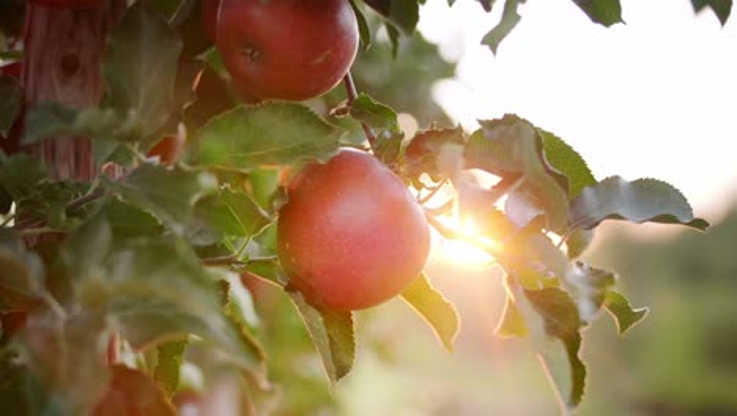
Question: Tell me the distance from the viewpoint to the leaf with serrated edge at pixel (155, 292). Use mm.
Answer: 605

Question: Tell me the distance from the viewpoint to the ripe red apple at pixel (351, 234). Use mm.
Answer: 717

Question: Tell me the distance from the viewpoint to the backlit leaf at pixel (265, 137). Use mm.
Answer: 672

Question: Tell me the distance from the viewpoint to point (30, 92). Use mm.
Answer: 773

